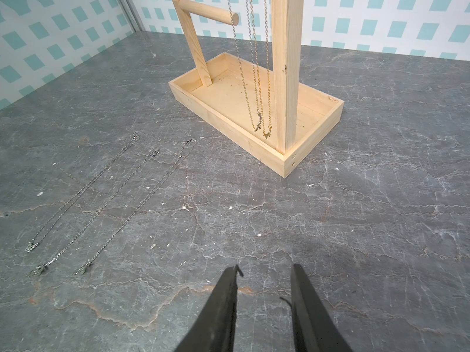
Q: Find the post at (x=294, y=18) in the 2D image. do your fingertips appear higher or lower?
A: The fingertips are lower in the 2D image.
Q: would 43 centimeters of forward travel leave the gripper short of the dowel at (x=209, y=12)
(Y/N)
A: N
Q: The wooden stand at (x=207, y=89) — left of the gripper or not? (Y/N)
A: Y
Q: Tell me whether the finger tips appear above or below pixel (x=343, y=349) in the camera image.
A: In the camera image, the finger tips are above pixel (x=343, y=349).
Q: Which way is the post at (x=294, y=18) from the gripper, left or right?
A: To center on the post at (x=294, y=18), the arm must translate right.
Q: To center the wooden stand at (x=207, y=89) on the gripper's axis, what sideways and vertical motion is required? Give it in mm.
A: To center the wooden stand at (x=207, y=89) on the tool axis, the gripper moves 127 millimeters to the left and 42 millimeters up.
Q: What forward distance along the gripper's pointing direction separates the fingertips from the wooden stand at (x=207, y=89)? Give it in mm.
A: Along the gripper's pointing direction, the wooden stand at (x=207, y=89) lies ahead of the fingertips by 402 millimeters.
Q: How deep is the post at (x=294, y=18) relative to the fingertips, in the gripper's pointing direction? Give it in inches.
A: The post at (x=294, y=18) lies ahead of the gripper tips, along the gripper axis, by 5.4 inches.
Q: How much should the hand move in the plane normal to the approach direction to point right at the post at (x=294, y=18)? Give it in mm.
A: Aligning the claw with the post at (x=294, y=18) in the tool frame takes 24 millimeters to the right and 120 millimeters up.
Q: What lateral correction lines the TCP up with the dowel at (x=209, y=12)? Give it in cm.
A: The lateral move that lines the hand up with the dowel at (x=209, y=12) is 8.4 centimeters to the left.
